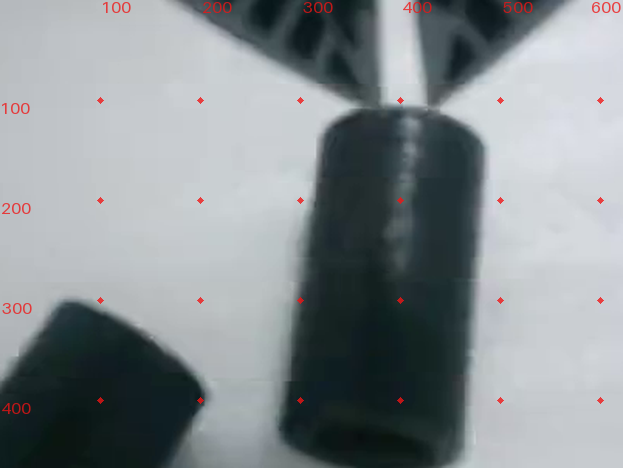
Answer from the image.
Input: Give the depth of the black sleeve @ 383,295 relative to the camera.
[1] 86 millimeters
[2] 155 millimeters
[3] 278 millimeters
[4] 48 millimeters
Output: 2
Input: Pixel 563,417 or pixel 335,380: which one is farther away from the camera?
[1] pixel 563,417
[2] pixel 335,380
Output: 1
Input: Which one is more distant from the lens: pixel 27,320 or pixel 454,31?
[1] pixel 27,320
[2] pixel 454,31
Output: 1
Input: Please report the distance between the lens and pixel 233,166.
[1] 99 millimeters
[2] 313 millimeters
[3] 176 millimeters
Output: 3
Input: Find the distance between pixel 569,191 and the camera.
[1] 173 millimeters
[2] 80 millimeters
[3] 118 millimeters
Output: 1
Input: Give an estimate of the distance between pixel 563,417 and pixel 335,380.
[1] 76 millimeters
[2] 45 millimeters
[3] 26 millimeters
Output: 1
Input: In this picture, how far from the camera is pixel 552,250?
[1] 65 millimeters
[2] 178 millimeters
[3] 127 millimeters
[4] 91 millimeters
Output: 2
